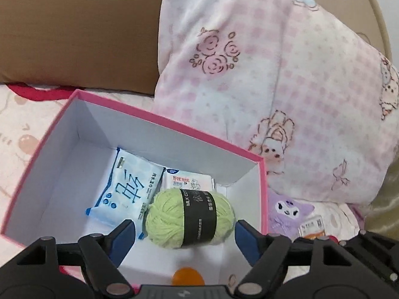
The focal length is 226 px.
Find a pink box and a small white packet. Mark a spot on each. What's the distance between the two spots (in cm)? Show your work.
Pink box: pixel (39, 163), depth ≈ 21.4 cm
Small white packet: pixel (187, 181), depth ≈ 35.4 cm
Gap in the image plane ≈ 17.0 cm
Depth gap = 35.4 - 21.4 = 14.0 cm
Distance = √(gap in the image plane² + depth gap²) = √(17.0² + 14.0²) = 22.0 cm
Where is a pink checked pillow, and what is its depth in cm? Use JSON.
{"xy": [285, 100], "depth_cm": 34.0}
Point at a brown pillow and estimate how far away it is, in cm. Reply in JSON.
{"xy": [48, 34], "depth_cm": 27.9}
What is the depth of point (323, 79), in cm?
31.5
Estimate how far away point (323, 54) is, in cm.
29.1
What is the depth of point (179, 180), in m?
0.35
